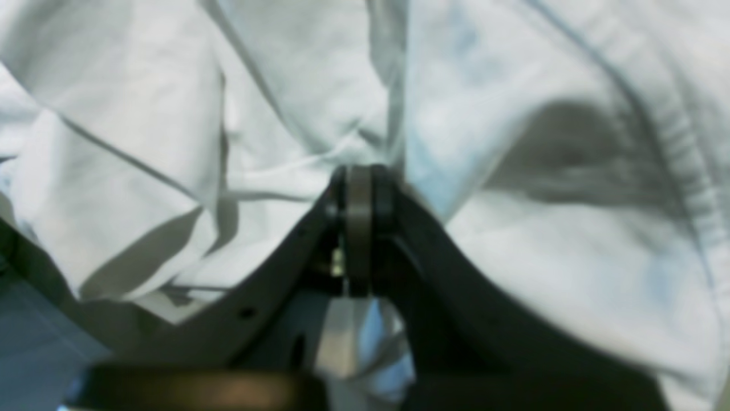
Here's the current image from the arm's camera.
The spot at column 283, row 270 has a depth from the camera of 7.1cm.
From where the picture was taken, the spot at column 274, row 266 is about 7.2cm away.
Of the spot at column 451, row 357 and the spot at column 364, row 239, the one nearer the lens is the spot at column 451, row 357.
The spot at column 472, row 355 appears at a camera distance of 5.4cm.
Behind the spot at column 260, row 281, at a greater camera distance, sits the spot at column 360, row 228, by 2.4cm.
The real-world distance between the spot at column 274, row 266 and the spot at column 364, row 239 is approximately 3.0cm.
